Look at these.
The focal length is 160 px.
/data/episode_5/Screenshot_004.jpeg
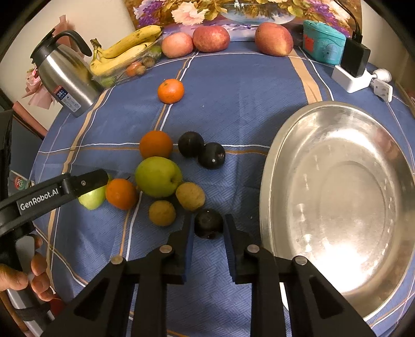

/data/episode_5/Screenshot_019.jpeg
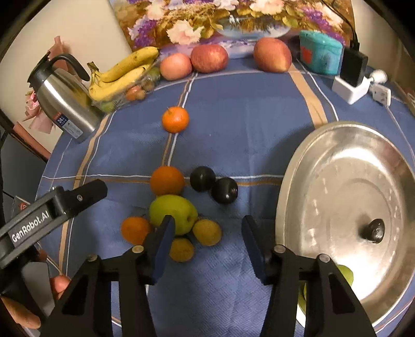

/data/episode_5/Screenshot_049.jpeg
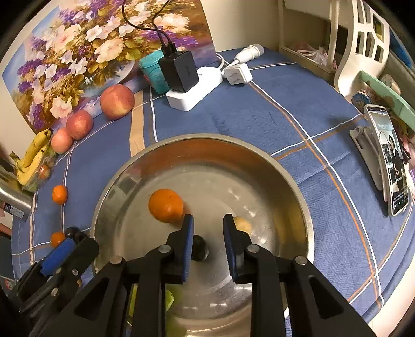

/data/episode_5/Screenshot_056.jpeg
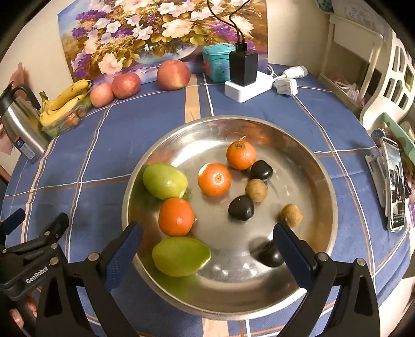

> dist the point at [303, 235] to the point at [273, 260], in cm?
5.1
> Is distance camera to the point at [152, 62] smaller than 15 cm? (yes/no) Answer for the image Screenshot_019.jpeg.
no
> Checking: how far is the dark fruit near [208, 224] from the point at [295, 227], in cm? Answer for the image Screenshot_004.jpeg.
7.7
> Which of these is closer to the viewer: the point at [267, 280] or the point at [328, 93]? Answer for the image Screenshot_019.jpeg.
point at [267, 280]
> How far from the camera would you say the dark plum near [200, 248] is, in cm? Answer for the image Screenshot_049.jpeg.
13.3
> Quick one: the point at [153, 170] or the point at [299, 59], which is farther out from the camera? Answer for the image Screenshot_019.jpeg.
point at [299, 59]
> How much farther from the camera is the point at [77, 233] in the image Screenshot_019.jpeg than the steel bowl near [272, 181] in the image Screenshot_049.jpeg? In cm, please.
5.2
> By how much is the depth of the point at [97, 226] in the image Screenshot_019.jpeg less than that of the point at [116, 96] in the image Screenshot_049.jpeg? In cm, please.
5.4
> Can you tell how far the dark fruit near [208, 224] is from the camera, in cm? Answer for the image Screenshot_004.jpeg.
12.0
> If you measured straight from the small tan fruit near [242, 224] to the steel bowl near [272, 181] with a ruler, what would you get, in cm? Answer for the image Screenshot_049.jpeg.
5.1
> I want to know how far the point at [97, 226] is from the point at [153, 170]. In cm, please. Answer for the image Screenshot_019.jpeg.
12.7
